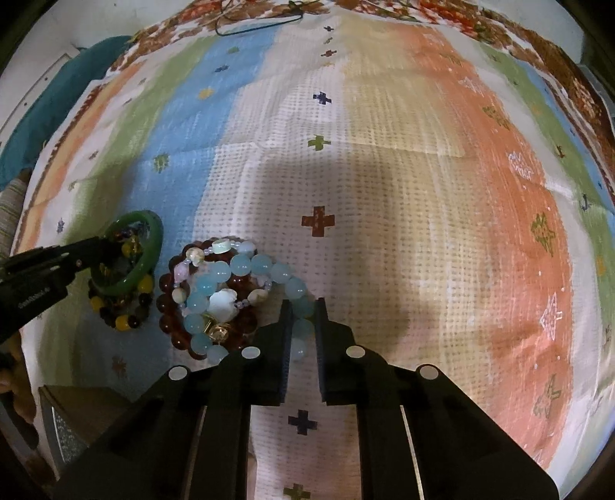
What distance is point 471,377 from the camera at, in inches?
3.8 inches.

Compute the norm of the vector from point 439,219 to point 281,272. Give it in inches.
3.9 inches.

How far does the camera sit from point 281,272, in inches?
4.9 inches.

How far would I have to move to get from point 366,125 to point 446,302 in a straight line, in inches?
5.3 inches.

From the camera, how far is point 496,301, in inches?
4.3 inches.

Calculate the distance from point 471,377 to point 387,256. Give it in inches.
3.6 inches.

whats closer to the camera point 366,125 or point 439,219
Point 439,219.

